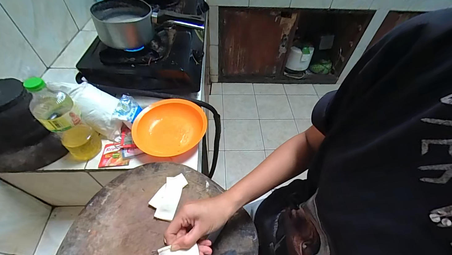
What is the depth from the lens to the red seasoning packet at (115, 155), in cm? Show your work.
Edges: (98, 163), (129, 163)
Real span across the line of sight: about 8.3 cm
Apparent span = 129 - 98 = 31 px
Focal length: about 210 px
Distance from the camera = focal length * real span / apparent span = 210 * 8.3 / 31 = 56.2 cm
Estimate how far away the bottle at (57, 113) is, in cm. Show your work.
Edges: (26, 79), (97, 154)
Real span across the line of sight: about 24.0 cm
Apparent span = sqrt((97 - 26)^2 + (154 - 79)^2) = 103 px
Distance from the camera = focal length * real span / apparent span = 210 * 24.0 / 103 = 48.9 cm
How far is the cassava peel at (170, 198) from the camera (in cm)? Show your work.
Edges: (177, 176), (162, 220)
Real span across the line of sight: about 10.1 cm
Apparent span = sqrt((177 - 162)^2 + (220 - 176)^2) = 46 px
Distance from the camera = focal length * real span / apparent span = 210 * 10.1 / 46 = 46.1 cm
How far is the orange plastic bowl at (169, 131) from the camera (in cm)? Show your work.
Edges: (131, 127), (207, 127)
Real span across the line of sight: about 22.4 cm
Apparent span = 207 - 131 = 76 px
Distance from the camera = focal length * real span / apparent span = 210 * 22.4 / 76 = 61.9 cm
